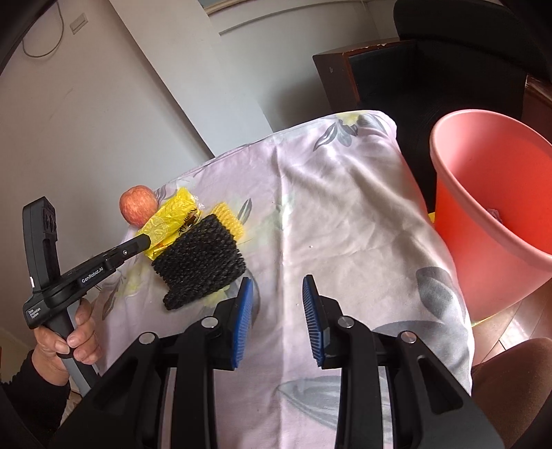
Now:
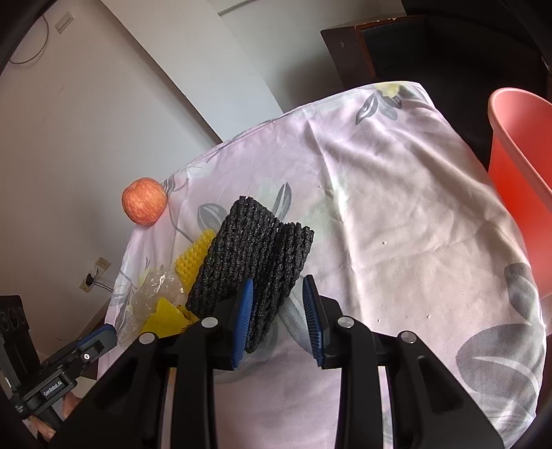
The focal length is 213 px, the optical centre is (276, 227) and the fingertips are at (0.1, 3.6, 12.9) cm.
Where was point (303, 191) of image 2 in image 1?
[260, 206]
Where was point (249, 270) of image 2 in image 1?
[210, 265]
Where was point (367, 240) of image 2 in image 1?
[298, 244]
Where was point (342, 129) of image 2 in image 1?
[301, 154]
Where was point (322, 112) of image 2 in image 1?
[288, 139]
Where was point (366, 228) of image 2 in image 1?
[299, 235]
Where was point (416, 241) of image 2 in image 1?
[337, 246]
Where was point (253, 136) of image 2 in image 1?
[232, 157]
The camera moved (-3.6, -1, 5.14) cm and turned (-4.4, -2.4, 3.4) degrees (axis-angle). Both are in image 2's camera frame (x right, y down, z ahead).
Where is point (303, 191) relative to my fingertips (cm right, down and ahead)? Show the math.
Same point in image 1: (260, 206)
Lens distortion: small
With the camera's turn undone = (260, 206) rotated by (4.4, 2.4, -3.4) degrees = (267, 190)
Parallax in x = 267 - 303 = -36 px
Pixels from centre = 267 - 276 = -9 px
Depth = (focal length · move right - pixels from centre · move ahead) / parallax = (213 · (-3.6) - (-9) · 5.14) / (-36) = (-766.8 - (-46.26)) / (-36) = -720.54 / (-36) = 20.0 cm
Right of the camera = (x - centre x) · depth / focal length = (303 - 276) · 20.0 / 213 = 2.5 cm
Down from the camera = (y - centre y) · depth / focal length = (191 - 227) · 20.0 / 213 = -3.4 cm
Offset = (right, down, depth) - fingertips = (2.5, -3.4, 20.0) - (0.1, 3.6, 12.9) = (2.4, -7.0, 7.1) cm
Is that point where the fingertips would close? no
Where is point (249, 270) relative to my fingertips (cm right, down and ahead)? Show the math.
Same point in image 1: (210, 265)
Lens distortion: too large to triangulate
Depth by eye ≈ 14.2 cm
Right of the camera = (x - centre x) · depth / focal length = (249 - 276) · 14.2 / 213 = -1.8 cm
Down from the camera = (y - centre y) · depth / focal length = (270 - 227) · 14.2 / 213 = 2.9 cm
Offset = (right, down, depth) - fingertips = (-1.8, 2.9, 14.2) - (0.1, 3.6, 12.9) = (-1.9, -0.7, 1.3) cm
Is that point where the fingertips would close? maybe
